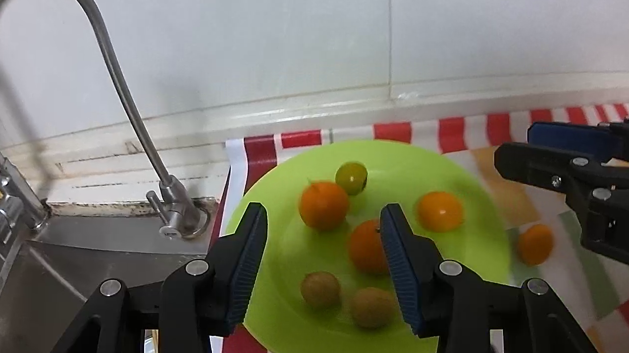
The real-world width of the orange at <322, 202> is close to 1.5 inches.
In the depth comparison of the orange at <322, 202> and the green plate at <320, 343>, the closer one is the green plate.
